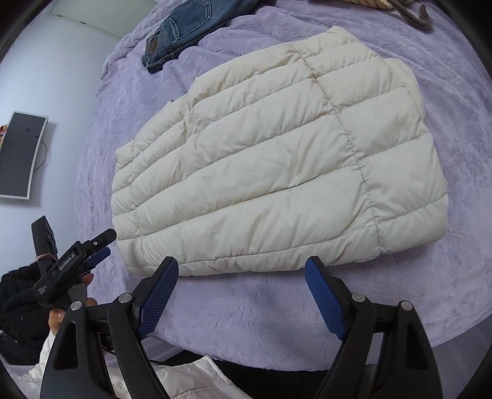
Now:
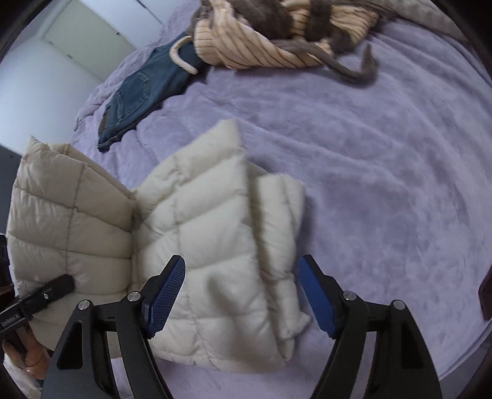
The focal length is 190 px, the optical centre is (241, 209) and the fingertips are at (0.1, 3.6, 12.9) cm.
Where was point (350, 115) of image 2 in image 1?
[421, 47]
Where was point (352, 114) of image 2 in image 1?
[423, 47]
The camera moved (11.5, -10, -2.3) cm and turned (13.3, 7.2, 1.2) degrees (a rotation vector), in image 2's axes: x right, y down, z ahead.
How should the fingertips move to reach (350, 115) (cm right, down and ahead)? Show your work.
Match in image 1: (421, 47)
Lens distortion: too large to triangulate
Depth by eye ≈ 20.5 cm
Right of the camera ≈ 14.9 cm
Down from the camera ≈ -13.0 cm
Offset = (right, down, depth) - fingertips = (14.9, -13.0, 20.5) - (0.1, 3.6, 12.9) = (14.8, -16.6, 7.6) cm
If I closed now, would that point be between the fingertips? no
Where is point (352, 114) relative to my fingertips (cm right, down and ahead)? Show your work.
Match in image 1: (423, 47)
Lens distortion: too large to triangulate
Depth by eye ≈ 20.4 cm
Right of the camera ≈ 15.3 cm
Down from the camera ≈ -13.2 cm
Offset = (right, down, depth) - fingertips = (15.3, -13.2, 20.4) - (0.1, 3.6, 12.9) = (15.2, -16.8, 7.5) cm
If I closed now, would that point be between the fingertips? no
